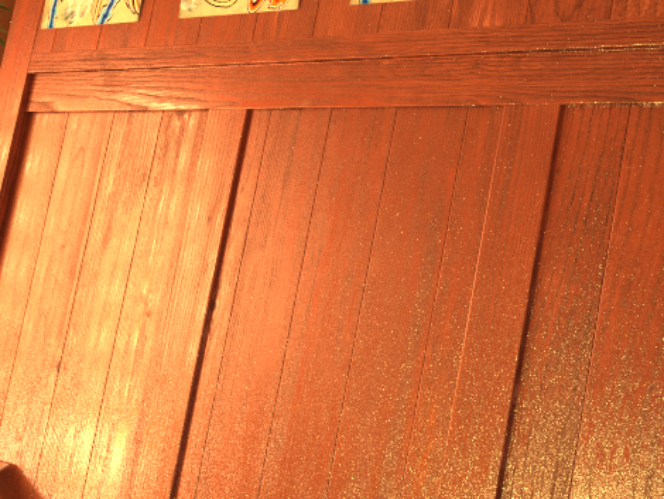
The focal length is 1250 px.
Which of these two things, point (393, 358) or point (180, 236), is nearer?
point (393, 358)

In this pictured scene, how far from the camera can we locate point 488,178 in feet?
7.47

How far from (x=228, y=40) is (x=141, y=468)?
94cm

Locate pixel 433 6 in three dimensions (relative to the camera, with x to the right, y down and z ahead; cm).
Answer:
(20, -47, 243)

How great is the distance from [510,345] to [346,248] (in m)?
0.46

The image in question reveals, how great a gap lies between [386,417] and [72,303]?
100 cm

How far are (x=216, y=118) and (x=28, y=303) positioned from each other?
71 cm

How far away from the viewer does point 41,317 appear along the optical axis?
3091 mm

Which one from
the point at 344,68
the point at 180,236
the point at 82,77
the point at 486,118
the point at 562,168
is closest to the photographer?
the point at 562,168

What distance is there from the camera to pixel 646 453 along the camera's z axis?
1.95 m

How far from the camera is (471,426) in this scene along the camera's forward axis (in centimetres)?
218

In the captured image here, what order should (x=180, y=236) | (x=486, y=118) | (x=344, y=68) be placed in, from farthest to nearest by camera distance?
1. (x=180, y=236)
2. (x=344, y=68)
3. (x=486, y=118)

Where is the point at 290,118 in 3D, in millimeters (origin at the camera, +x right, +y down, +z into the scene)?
(-84, -275, 2664)

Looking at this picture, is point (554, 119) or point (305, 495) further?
point (305, 495)

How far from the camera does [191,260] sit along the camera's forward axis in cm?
276

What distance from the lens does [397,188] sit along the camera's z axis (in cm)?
242

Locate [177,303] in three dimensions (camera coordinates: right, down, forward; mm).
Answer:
(-326, 116, 2763)

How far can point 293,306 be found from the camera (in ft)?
8.34

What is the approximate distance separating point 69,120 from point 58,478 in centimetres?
87

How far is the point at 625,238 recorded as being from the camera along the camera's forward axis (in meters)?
2.05

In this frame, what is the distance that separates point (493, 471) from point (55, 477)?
1.20 meters

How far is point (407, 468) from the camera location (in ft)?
7.42

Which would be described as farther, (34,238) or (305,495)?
(34,238)
